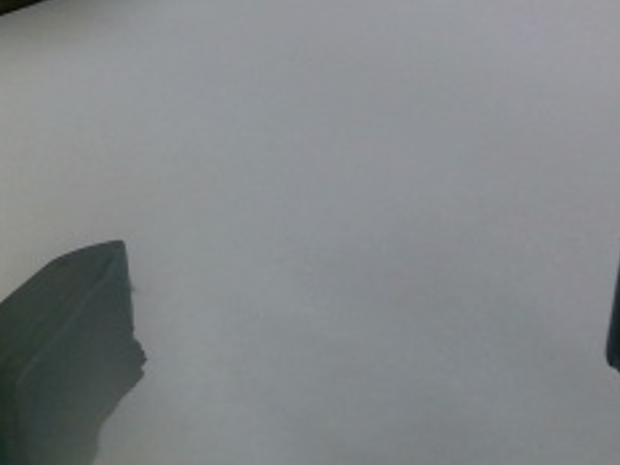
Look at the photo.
Input: Find the depth of the spot at pixel (428,255). [millimeters]
Output: 200 mm
Input: Along the camera's viewing axis, how much farther is the spot at pixel (271,209) than the spot at pixel (92,330)? [millimeters]
Output: 140 mm
Input: From the camera, how far is the spot at pixel (217,17)? [millimeters]
Output: 353 mm
Input: Range to the spot at pixel (450,105)? [millimeters]
Output: 268 mm
Input: Please give distance of the spot at pixel (217,17) from the spot at pixel (428,255). [millimeters]
Output: 228 mm
Input: Range to the spot at pixel (546,383)? [millimeters]
Output: 165 mm
